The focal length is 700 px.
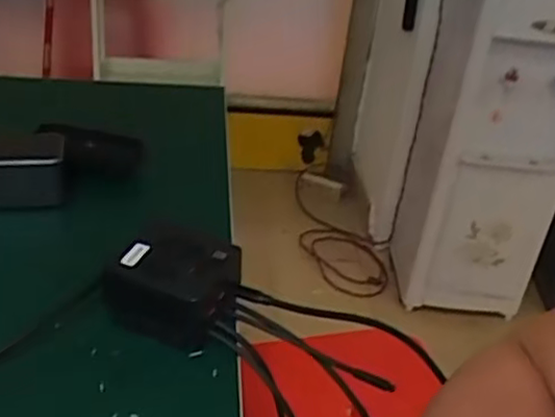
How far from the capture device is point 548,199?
1.728 m

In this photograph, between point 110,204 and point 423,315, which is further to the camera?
point 423,315

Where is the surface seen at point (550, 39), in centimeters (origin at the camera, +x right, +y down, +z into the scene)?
(56.9, -35.3, 149.8)

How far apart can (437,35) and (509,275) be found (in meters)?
0.643

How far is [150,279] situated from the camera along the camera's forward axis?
1.552 ft

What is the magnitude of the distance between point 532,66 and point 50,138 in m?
1.200

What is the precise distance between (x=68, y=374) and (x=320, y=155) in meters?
2.204

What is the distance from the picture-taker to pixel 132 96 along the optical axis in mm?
933

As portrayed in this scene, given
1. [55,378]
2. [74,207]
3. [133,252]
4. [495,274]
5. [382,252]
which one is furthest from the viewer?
[382,252]

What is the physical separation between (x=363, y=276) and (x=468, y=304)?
0.320 metres

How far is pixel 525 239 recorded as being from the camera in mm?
1795

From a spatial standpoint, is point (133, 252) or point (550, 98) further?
point (550, 98)

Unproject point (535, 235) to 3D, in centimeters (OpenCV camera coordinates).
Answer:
(64.6, 6.7, 178.2)

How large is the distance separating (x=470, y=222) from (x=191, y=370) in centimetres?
135.4

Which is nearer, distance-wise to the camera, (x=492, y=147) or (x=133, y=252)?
(x=133, y=252)

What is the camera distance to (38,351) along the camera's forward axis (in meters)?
0.471

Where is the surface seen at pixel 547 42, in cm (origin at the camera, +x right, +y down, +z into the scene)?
(56.5, -34.8, 150.5)

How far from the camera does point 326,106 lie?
2.804 m

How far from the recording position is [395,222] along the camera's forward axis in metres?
2.121

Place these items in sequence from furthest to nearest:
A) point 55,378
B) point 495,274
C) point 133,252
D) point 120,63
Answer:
point 120,63
point 495,274
point 133,252
point 55,378

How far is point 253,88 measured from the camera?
2.441 meters

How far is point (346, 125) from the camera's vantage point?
8.381 feet

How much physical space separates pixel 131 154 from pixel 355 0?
1.945 m
